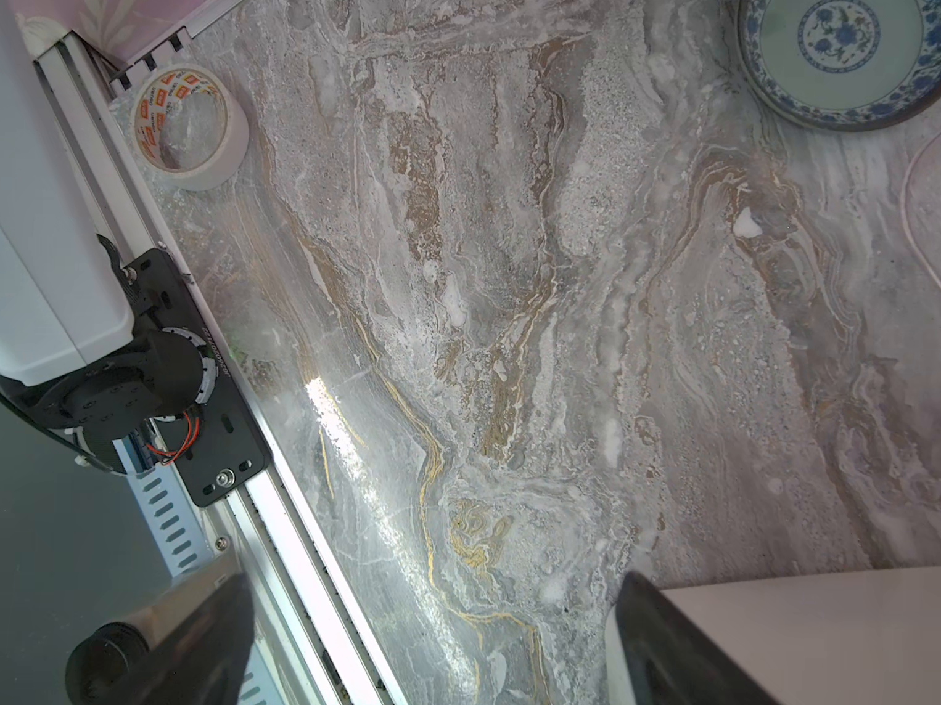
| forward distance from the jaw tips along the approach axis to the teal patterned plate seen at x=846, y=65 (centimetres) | 29.9 |
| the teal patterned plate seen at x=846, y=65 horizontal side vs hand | right |
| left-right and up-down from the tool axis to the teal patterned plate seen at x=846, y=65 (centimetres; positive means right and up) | (30.0, 13.4) |
